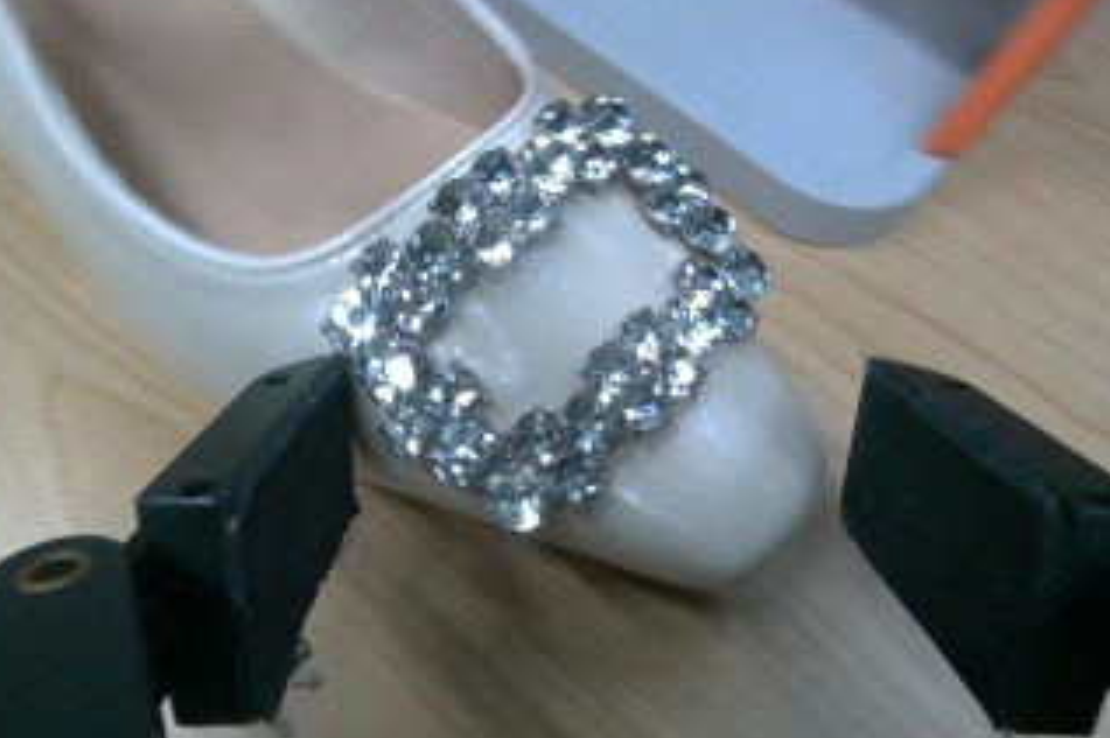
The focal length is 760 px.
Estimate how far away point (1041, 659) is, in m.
0.07
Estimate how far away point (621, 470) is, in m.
0.09
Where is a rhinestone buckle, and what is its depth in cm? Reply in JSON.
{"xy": [533, 470], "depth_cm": 8.3}
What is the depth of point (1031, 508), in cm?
6.7
